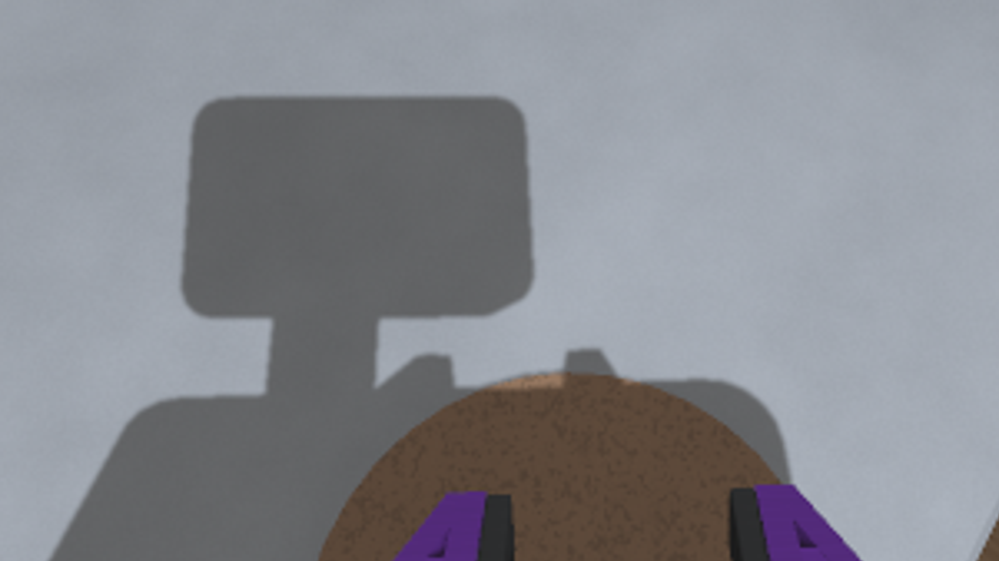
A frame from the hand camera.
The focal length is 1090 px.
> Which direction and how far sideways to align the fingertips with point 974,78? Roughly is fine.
Right by 0.09 m
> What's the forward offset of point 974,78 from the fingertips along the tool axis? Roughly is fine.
0.17 m
